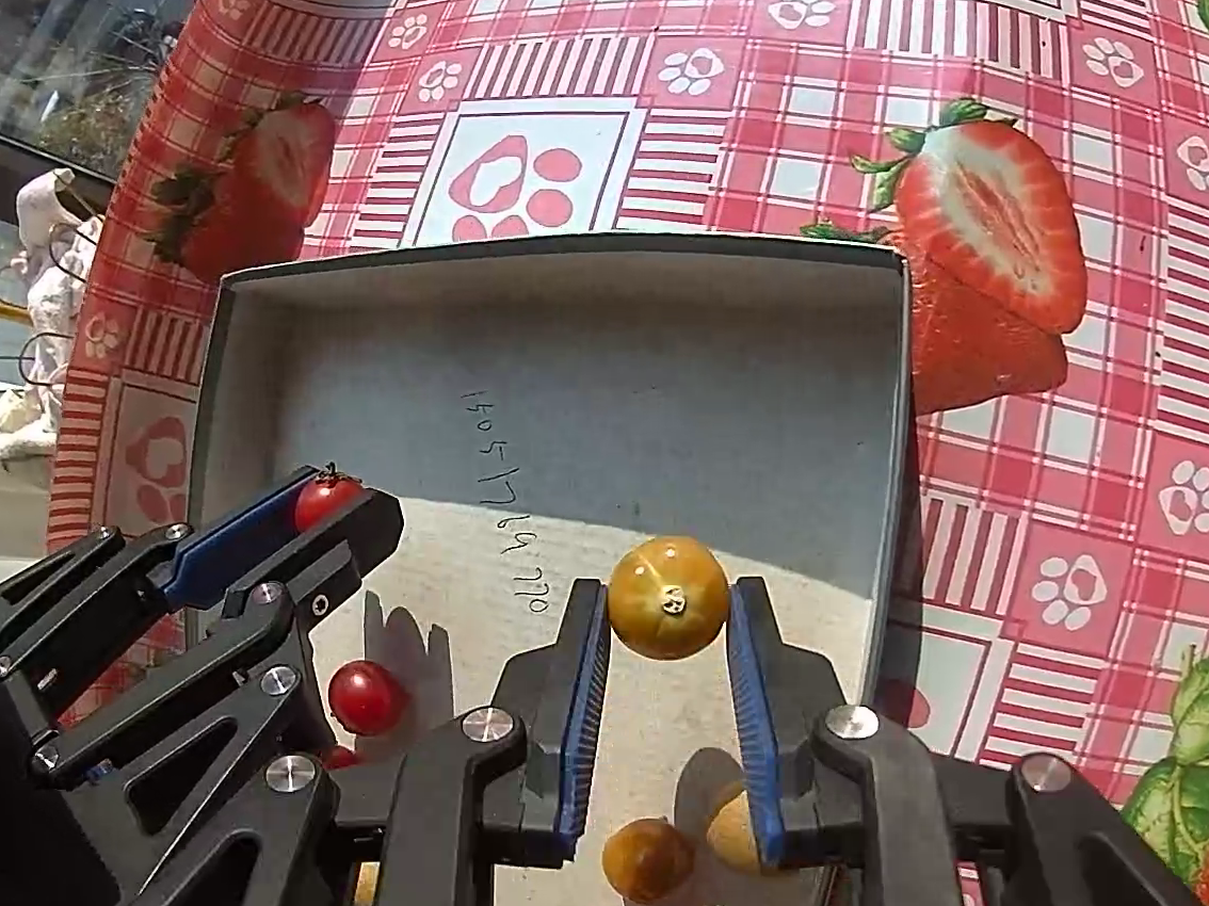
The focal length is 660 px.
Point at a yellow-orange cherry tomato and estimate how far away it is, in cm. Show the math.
Pixel: (671, 584)
Opposite edges: (668, 536), (668, 659)
Apparent size = 659 - 536 = 123 px
True size ≈ 2.2 cm
Distance from the camera = focal length × true size / apparent size = 660 × 2.2 / 123 = 11.8 cm
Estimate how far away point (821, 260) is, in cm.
11.8
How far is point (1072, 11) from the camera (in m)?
0.136
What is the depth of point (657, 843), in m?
0.134
